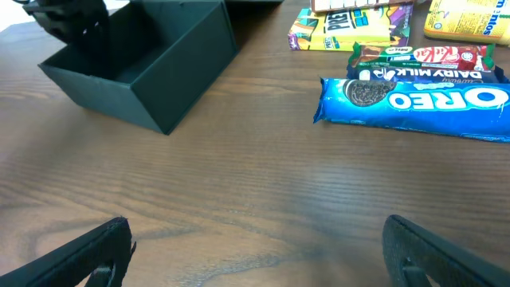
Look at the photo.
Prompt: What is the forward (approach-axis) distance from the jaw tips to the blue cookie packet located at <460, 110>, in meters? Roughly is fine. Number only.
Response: 0.13

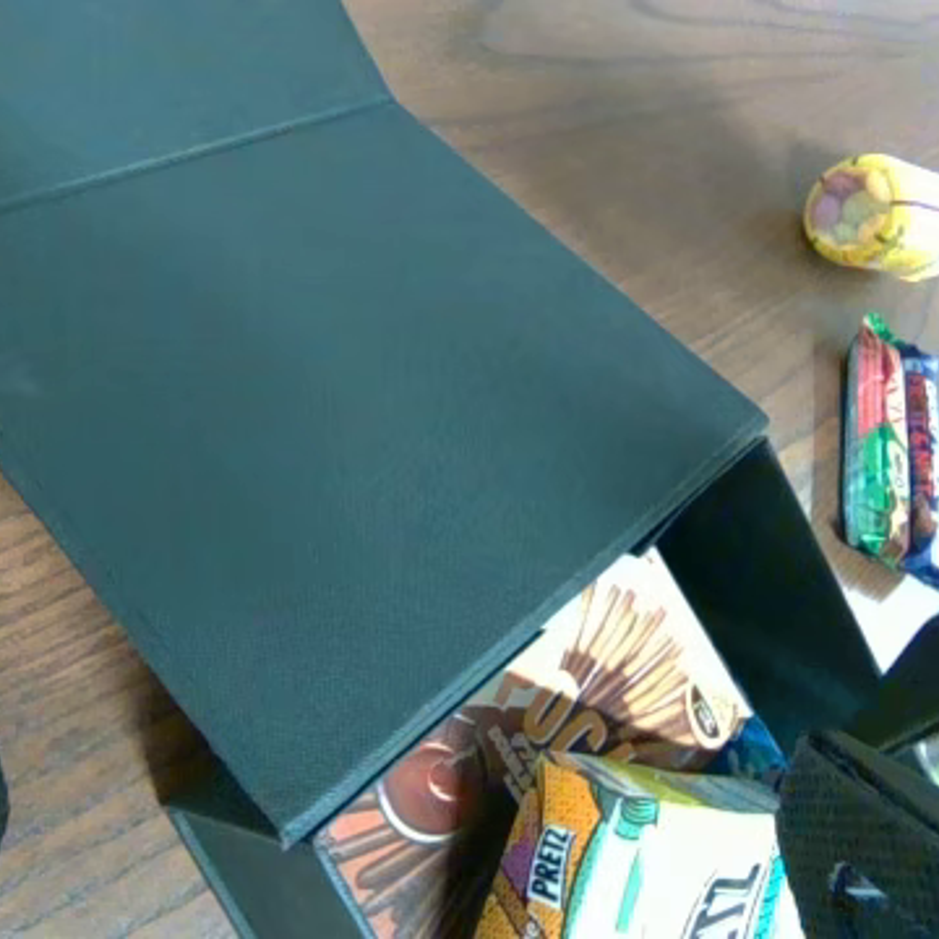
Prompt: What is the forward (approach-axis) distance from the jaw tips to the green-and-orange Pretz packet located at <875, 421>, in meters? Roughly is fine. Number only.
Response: 0.33

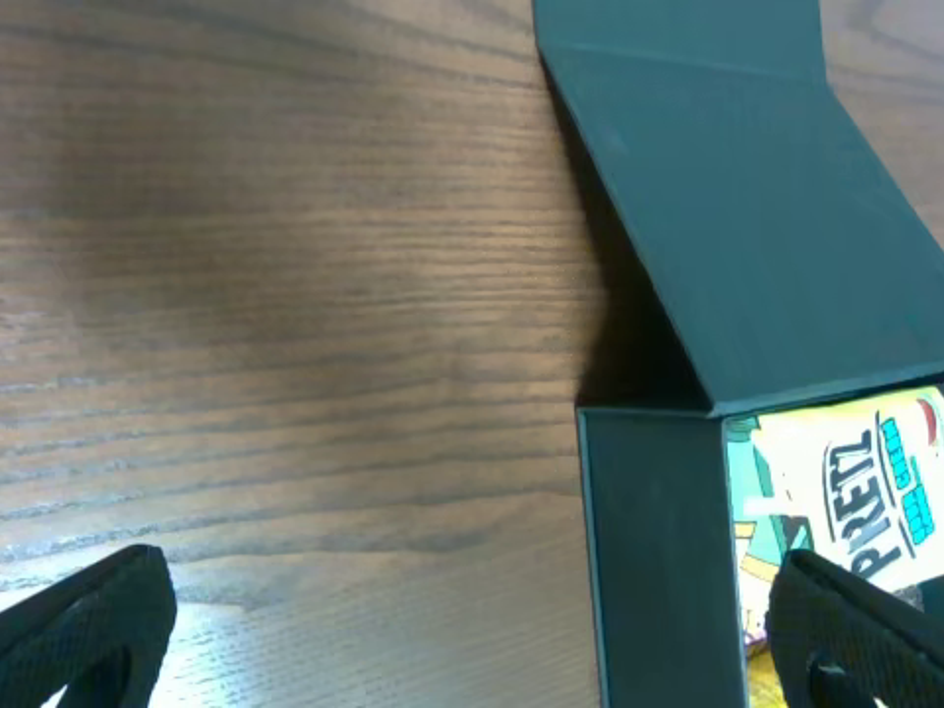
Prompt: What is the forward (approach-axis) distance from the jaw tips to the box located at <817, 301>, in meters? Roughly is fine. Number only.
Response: 0.17

